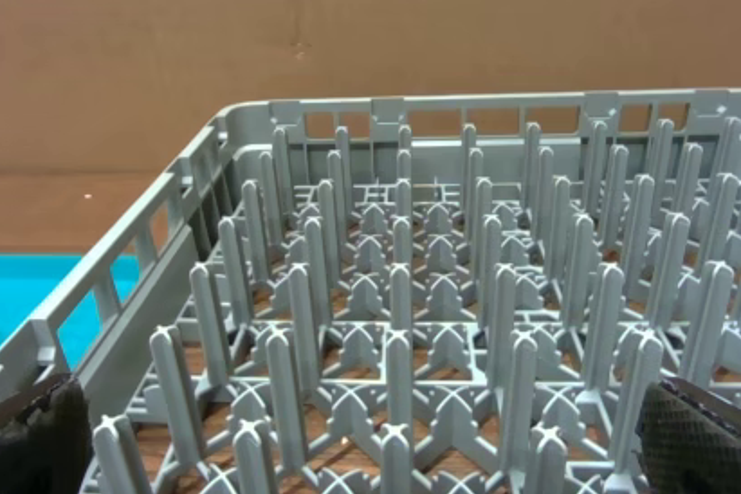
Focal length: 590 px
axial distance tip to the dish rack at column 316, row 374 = 7.2 inches
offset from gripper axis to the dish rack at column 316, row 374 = left: 1.1 inches, down: 6.1 inches
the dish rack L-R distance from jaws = left: 1.1 inches
